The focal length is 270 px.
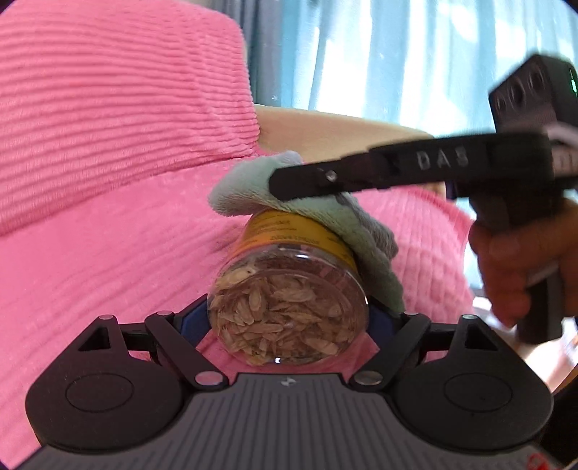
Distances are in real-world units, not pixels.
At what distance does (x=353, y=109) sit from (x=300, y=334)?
102.8 cm

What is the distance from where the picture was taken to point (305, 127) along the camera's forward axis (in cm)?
83.2

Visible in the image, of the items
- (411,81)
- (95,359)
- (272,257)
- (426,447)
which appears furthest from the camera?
(411,81)

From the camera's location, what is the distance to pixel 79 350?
2.55 inches

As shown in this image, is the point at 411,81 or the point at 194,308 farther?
the point at 411,81

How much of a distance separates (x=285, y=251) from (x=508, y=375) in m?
0.098

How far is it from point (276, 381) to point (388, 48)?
115.4 cm

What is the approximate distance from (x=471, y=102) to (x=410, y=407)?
1.170m

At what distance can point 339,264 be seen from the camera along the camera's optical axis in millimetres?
121

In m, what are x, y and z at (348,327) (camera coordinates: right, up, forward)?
(0.026, -0.037, 0.124)

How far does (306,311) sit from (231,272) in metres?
0.038

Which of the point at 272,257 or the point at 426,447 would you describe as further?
the point at 272,257

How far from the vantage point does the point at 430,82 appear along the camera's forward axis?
0.809m

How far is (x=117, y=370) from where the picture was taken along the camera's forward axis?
0.058m

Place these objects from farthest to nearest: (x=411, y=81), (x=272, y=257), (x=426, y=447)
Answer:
(x=411, y=81), (x=272, y=257), (x=426, y=447)

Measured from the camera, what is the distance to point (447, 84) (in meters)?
0.791

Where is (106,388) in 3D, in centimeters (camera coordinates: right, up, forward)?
(-4.8, -3.6, 5.1)

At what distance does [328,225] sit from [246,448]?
0.397ft

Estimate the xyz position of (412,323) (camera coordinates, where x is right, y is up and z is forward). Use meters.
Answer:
(0.044, -0.028, 0.092)

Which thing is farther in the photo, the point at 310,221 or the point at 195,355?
the point at 310,221

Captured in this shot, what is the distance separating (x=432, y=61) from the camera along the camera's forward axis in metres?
0.770

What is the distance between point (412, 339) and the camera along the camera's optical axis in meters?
0.081

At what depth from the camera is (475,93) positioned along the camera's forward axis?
766 millimetres
